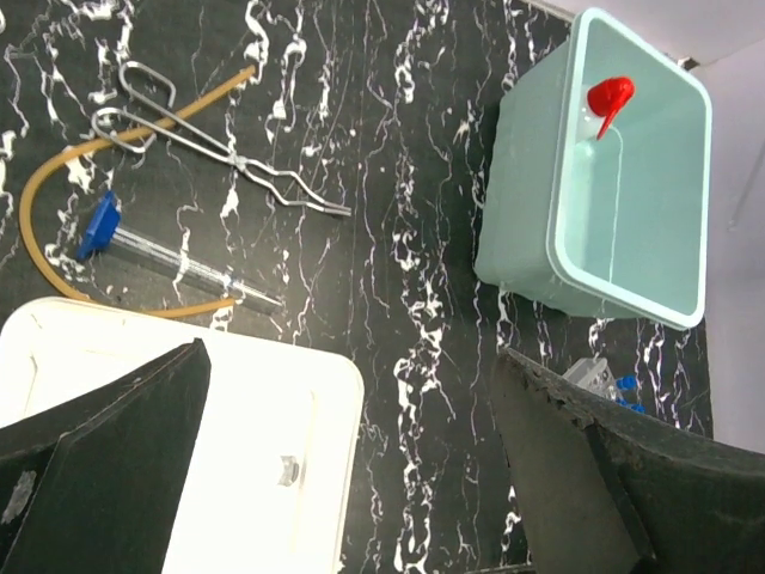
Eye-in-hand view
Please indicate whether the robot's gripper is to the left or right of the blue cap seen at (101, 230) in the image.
Right

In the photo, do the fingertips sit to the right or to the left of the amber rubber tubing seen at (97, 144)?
Right

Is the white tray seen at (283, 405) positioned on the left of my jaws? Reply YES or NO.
YES

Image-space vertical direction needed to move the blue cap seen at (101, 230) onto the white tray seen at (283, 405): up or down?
Down

